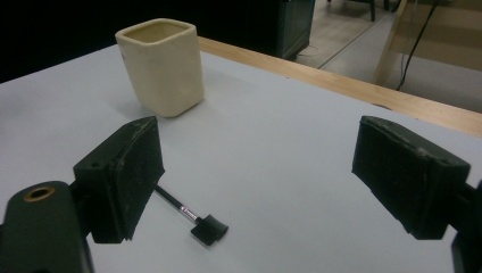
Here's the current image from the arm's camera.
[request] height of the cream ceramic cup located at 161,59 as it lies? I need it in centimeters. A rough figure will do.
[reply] Its top is 11 cm up.
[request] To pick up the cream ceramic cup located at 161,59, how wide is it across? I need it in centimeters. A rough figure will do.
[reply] I'd say 10 cm.
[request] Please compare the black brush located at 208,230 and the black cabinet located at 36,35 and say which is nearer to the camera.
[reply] The black brush is nearer the lens.
